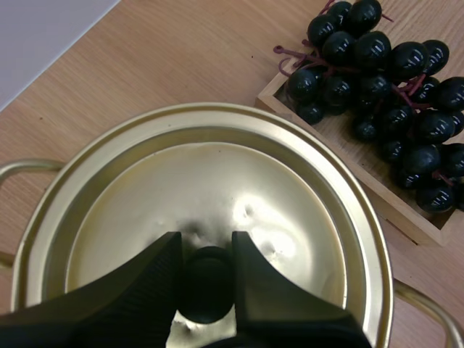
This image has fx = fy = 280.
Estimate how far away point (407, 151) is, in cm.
17.9
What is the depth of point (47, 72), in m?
0.23
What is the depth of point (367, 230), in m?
0.14
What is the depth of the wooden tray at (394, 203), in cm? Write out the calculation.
Real size ≈ 15.9 cm
Edge pixels: (269, 83), (449, 238)
Apparent size = √((449 − 269)² + (238 − 83)²) = 238 px
Depth = focal length × real size ÷ apparent size = 280 × 15.9 ÷ 238 = 18.7 cm
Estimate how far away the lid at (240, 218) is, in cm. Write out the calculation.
Real size ≈ 16.2 cm
Edge pixels: (43, 198), (381, 233)
Apparent size = √((381 − 43)² + (233 − 198)²) = 340 px
Depth = focal length × real size ÷ apparent size = 280 × 16.2 ÷ 340 = 13.3 cm
